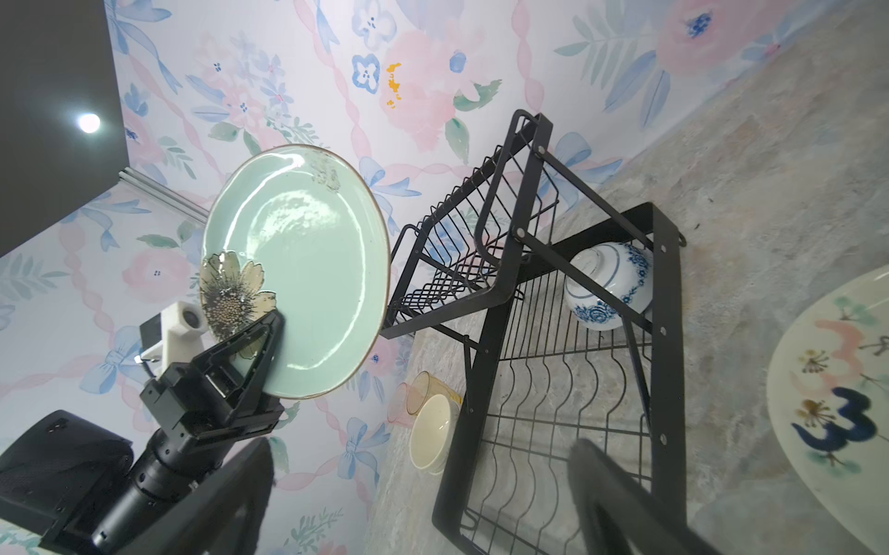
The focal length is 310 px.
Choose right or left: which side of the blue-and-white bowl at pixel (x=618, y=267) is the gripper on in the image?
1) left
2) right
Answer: 1) left
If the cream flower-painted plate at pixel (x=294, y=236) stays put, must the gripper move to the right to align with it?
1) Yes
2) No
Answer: 2) No
